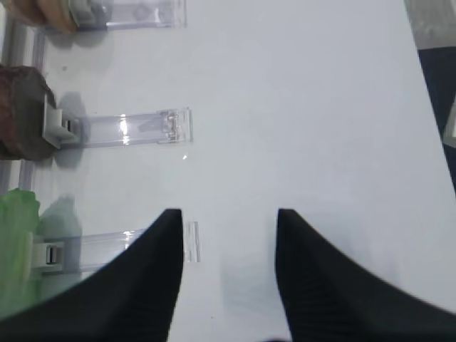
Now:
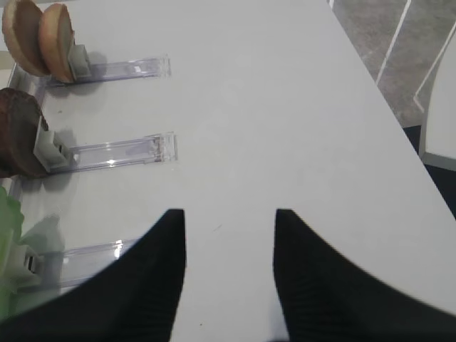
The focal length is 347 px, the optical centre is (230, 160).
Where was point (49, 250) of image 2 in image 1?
[67, 235]
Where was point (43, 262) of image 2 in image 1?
[63, 248]
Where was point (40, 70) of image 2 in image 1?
[38, 23]
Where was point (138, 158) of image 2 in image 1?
[151, 136]
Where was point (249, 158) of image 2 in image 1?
[268, 146]
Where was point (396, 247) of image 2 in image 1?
[402, 258]
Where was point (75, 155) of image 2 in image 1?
[86, 128]
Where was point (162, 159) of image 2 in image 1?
[176, 140]
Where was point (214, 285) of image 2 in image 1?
[224, 281]
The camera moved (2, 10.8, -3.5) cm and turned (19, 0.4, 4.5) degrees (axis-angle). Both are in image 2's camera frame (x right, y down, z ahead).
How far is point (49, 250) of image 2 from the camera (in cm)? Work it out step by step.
In image 1: (67, 235)
Lens distortion: small
Corrected for the turn = (67, 235) rotated by (-19, -0.4, -4.5) degrees = (52, 386)
Disparity in y = 386 - 250 = 136 px
Pixels from centre = 386 - 160 = 226 px
Depth = (focal length * move down - pixels from centre * move ahead) / disparity = (347 * 10.8 - 226 * (-3.5)) / 136 = (3747.6 - (-791)) / 136 = 4538.6 / 136 = 33.4 cm
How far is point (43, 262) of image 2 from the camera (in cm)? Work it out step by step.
In image 1: (63, 248)
Lens distortion: small
Corrected for the turn = (63, 248) rotated by (-19, -0.4, -4.5) degrees = (45, 404)
Disparity in y = 404 - 262 = 142 px
Pixels from centre = 404 - 160 = 244 px
Depth = (focal length * move down - pixels from centre * move ahead) / disparity = (347 * 10.8 - 244 * (-3.5)) / 142 = (3747.6 - (-854)) / 142 = 4601.6 / 142 = 32.4 cm
